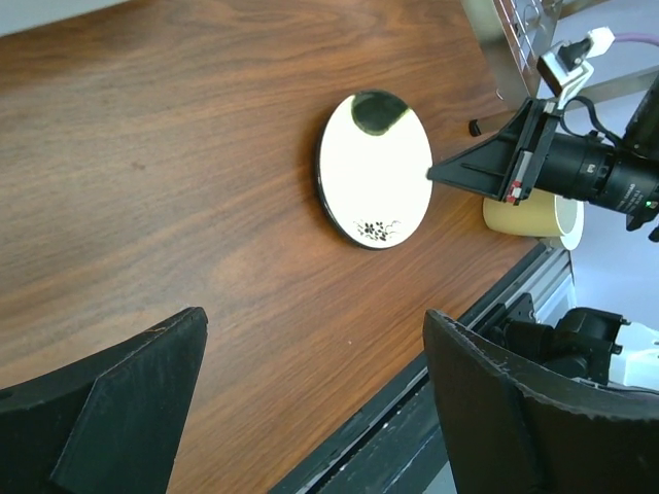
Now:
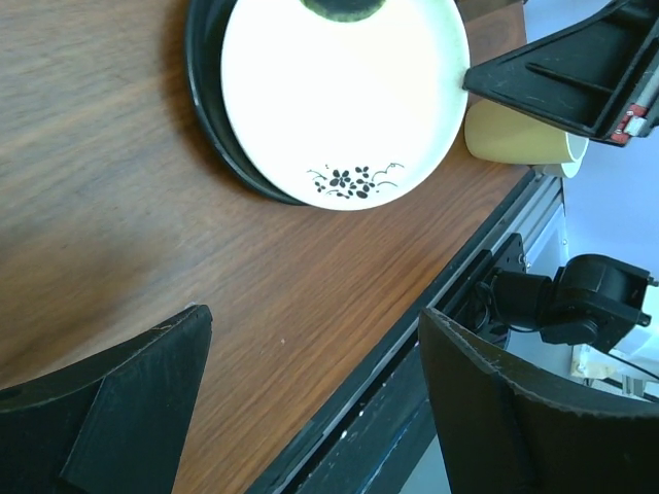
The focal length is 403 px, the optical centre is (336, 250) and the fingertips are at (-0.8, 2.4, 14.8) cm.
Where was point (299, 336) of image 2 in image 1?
[360, 341]
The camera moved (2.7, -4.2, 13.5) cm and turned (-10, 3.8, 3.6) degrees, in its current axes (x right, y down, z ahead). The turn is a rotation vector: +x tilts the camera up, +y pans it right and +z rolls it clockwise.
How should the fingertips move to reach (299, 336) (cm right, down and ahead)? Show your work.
Match in image 1: (360, 341)
Lens distortion: small
With the camera's turn undone = (360, 341) rotated by (10, -3.8, -3.6) degrees = (336, 268)
Disparity in y = 268 - 336 = -68 px
Pixels from centre = 268 - 250 = 18 px
Depth = (focal length * move down - pixels from centre * move ahead) / disparity = (403 * (-4.2) - 18 * 13.5) / (-68) = (-1692.6 - 243) / (-68) = -1935.6 / (-68) = 28.5 cm
Right of the camera = (x - centre x) * depth / focal length = (299 - 336) * 28.5 / 403 = -2.6 cm
Down from the camera = (y - centre y) * depth / focal length = (336 - 250) * 28.5 / 403 = 6.1 cm
Offset = (right, down, depth) - fingertips = (-2.6, 6.1, 28.5) - (-0.8, 2.4, 14.8) = (-1.8, 3.7, 13.7) cm
Would the fingertips close on that exact spot? no
